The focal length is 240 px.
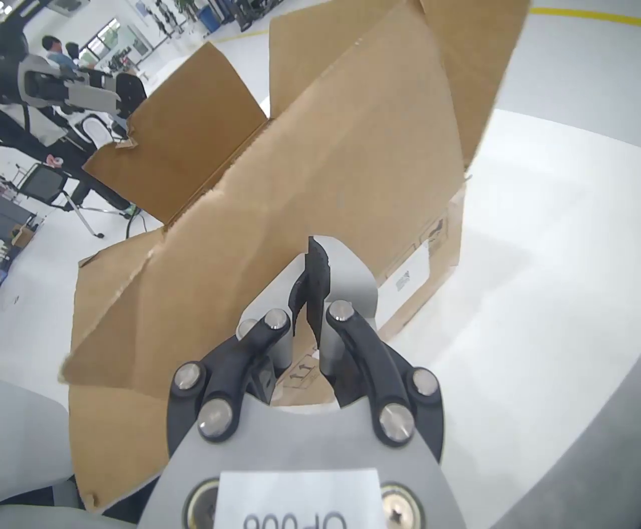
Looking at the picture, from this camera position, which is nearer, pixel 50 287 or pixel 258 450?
pixel 258 450

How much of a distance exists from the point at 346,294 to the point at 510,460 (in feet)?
0.857

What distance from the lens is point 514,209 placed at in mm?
292

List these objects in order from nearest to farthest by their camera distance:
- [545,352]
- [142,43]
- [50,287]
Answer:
[545,352] → [50,287] → [142,43]

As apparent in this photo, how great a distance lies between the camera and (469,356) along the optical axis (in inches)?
9.86

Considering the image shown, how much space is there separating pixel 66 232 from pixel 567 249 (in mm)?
4351

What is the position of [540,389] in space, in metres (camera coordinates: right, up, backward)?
(0.223, -0.126, -0.210)

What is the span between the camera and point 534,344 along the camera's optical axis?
0.227 metres

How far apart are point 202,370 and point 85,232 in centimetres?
359.9

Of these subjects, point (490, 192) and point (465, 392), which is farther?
point (490, 192)

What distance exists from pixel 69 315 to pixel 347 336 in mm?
2825

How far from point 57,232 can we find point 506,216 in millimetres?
4704

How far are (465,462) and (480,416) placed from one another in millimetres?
44

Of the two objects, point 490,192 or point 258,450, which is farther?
point 490,192

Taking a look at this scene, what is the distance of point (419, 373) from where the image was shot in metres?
0.070

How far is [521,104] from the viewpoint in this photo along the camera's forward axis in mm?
1031

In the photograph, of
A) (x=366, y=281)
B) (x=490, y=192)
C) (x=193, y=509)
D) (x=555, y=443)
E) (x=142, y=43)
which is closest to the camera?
(x=193, y=509)

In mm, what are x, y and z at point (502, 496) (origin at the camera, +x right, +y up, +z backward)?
(173, -212, -187)

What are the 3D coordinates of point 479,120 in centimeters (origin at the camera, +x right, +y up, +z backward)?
(11.9, 9.5, -15.7)

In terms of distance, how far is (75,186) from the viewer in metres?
2.176

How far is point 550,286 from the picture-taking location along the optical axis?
24.1 cm

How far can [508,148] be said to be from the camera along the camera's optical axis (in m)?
0.329

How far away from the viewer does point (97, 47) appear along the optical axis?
3946 millimetres
